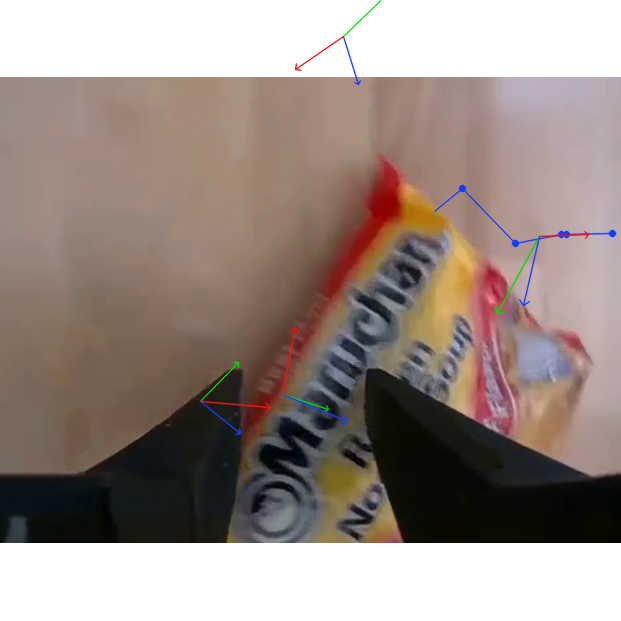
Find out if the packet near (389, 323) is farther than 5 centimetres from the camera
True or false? True.
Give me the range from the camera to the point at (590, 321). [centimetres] 20.9 centimetres.
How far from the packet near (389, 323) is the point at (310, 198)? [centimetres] 5.0 centimetres.
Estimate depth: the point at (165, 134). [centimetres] 11.5 centimetres.
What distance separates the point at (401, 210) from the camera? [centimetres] 12.6 centimetres.
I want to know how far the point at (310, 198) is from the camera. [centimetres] 13.7 centimetres.
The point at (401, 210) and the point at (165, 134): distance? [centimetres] 7.1 centimetres.
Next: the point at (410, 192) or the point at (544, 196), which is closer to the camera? The point at (410, 192).
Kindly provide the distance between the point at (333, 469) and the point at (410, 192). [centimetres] 8.4 centimetres.
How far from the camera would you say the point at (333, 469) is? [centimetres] 11.1 centimetres.
